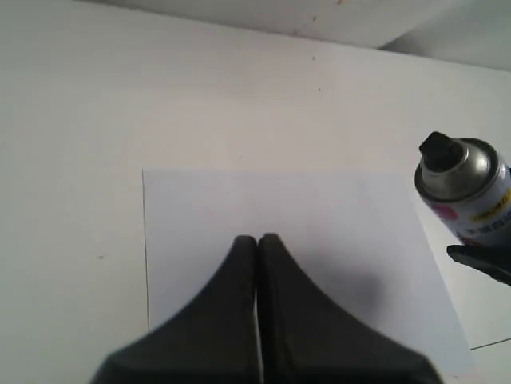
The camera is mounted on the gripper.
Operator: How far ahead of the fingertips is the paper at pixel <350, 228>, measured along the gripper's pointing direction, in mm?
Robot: Close to 289 millimeters.
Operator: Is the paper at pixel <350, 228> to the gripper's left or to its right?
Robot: Right, that's it.
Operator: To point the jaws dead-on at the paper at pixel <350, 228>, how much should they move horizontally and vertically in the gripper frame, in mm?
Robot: Move 105 millimeters right and 138 millimeters down.
